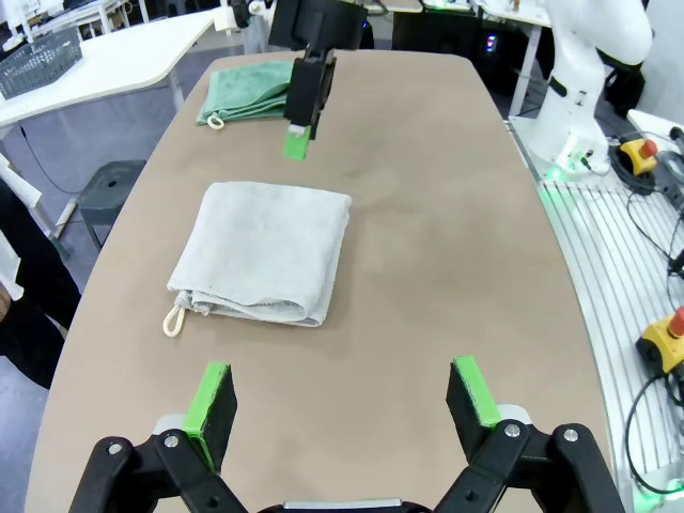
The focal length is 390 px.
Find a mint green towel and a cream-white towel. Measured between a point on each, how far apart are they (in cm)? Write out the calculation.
Mint green towel: pixel (248, 91), depth ≈ 64.2 cm
Cream-white towel: pixel (260, 255), depth ≈ 41.9 cm
Difference in the image plane ≈ 31.3 cm
Depth difference = 64.2 − 41.9 = 22.3 cm
Straight-line distance = √(difference in the image plane² + depth difference²) = √(31.3² + 22.3²) = 38.4 cm
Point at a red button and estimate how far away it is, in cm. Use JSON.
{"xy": [649, 149], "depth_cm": 68.2}
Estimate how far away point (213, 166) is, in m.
0.546
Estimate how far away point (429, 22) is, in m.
1.516
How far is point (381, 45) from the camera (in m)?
2.441
